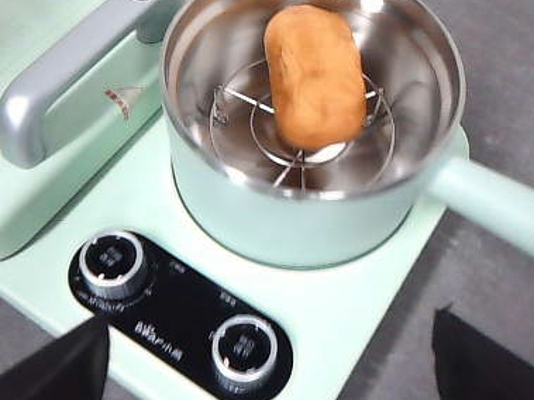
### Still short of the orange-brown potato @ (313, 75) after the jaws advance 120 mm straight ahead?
yep

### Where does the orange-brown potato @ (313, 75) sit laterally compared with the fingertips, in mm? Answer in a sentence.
I'd say 22 mm right.

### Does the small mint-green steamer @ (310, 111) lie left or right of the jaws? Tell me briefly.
Hmm, right.

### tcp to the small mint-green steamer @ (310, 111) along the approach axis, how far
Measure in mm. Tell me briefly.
209 mm.

